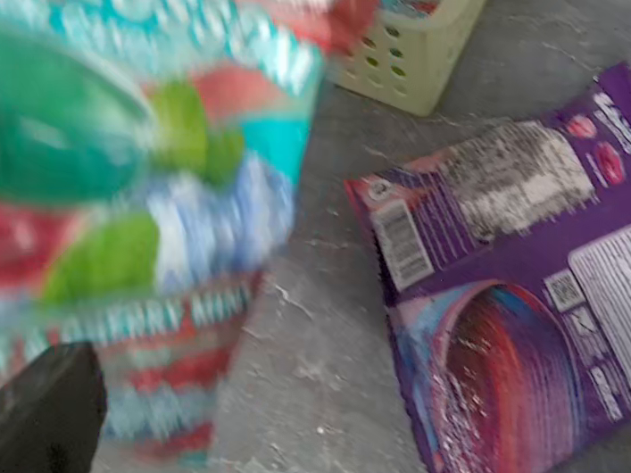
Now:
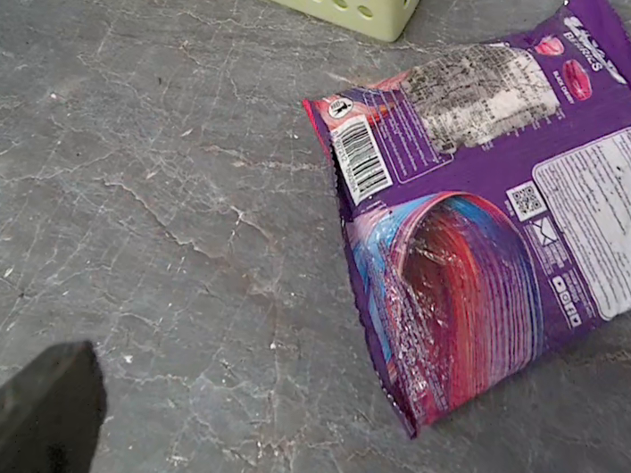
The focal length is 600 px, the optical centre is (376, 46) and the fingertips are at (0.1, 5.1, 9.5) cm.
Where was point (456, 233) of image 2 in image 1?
[497, 323]
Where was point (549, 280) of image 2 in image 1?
[588, 371]
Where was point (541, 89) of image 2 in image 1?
[575, 173]
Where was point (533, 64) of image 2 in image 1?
[566, 146]
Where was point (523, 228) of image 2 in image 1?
[562, 318]
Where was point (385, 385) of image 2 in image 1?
out of view
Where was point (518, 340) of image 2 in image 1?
[559, 433]
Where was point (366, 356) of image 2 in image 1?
[412, 444]
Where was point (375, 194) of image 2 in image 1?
[417, 281]
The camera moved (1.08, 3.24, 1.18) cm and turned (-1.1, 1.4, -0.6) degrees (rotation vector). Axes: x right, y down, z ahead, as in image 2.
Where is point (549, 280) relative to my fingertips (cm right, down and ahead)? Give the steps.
Match in image 1: (588, 371)
Lens distortion: small, but non-square pixels can throw off triangulation
Depth by eye ≈ 22.6 cm
Right of the camera ≈ 6.5 cm
Down from the camera ≈ 8.2 cm
From the fingertips = (right, down, depth) - fingertips = (6.5, 8.2, 22.6) - (0.1, 5.1, 9.5) = (6.4, 3.1, 13.1) cm
Between the fingers? no
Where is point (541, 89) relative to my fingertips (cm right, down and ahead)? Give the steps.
Match in image 1: (575, 173)
Lens distortion: small, but non-square pixels can throw off triangulation
Depth by eye ≈ 27.0 cm
Right of the camera = (x - centre x) * depth / focal length = (541 - 376) * 27.0 / 600 = 7.4 cm
Down from the camera = (y - centre y) * depth / focal length = (89 - 46) * 27.0 / 600 = 1.9 cm
From the fingertips = (right, down, depth) - fingertips = (7.4, 1.9, 27.0) - (0.1, 5.1, 9.5) = (7.3, -3.2, 17.5) cm
Between the fingers? no
